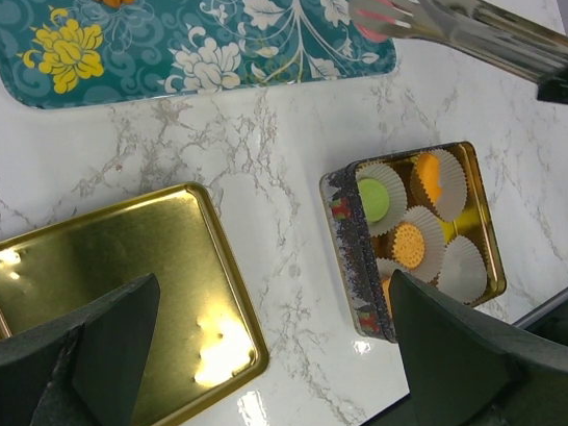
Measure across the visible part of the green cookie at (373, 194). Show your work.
True size ≈ 4.2 cm
Edges: (370, 179), (380, 219)
Size in the image = √((380 - 370)² + (219 - 179)²) = 41 px
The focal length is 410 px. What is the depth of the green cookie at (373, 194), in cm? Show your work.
Depth = focal length × true size / size in the image = 410 × 4.2 / 41 = 42.0 cm
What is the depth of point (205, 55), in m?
0.36
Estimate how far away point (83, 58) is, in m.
0.32
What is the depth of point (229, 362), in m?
0.35
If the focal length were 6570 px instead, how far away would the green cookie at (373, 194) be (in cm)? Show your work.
Depth = focal length × true size / size in the image = 6570 × 4.2 / 41 = 673.0 cm
